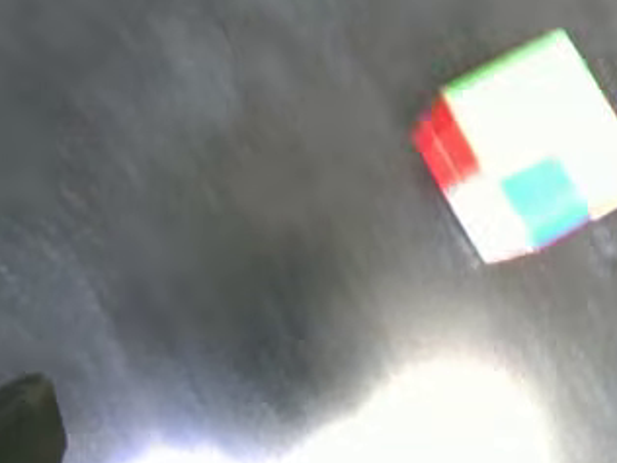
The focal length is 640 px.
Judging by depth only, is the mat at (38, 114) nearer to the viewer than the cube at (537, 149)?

no

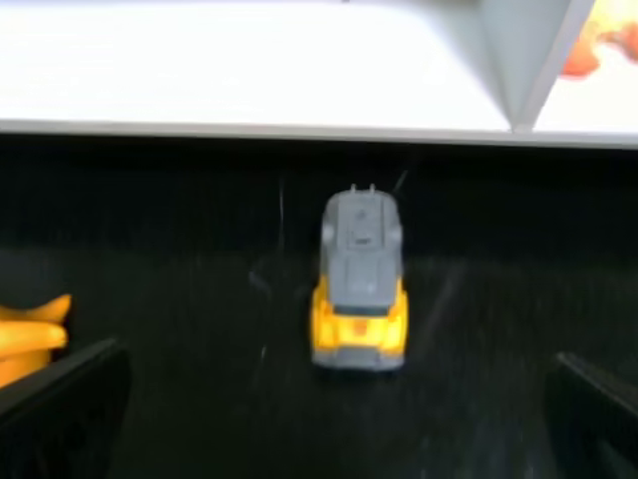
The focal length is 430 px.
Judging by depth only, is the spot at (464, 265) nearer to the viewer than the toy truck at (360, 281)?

no

